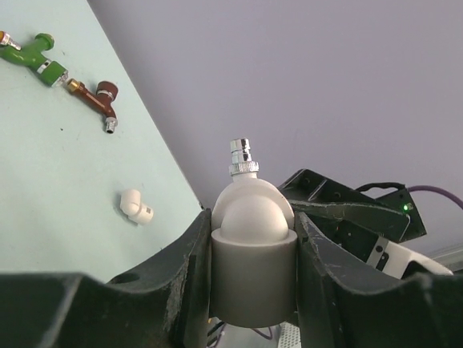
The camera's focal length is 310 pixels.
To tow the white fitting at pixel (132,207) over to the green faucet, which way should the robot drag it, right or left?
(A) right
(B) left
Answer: B
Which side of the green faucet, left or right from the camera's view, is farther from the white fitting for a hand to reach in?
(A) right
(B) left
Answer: B
